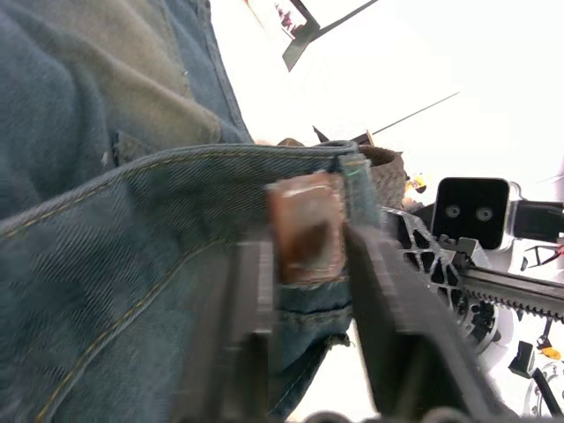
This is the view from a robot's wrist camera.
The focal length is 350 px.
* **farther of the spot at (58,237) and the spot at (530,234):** spot at (530,234)
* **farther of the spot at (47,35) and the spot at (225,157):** spot at (47,35)
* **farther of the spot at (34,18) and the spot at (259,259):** spot at (34,18)
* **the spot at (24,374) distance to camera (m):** 0.10
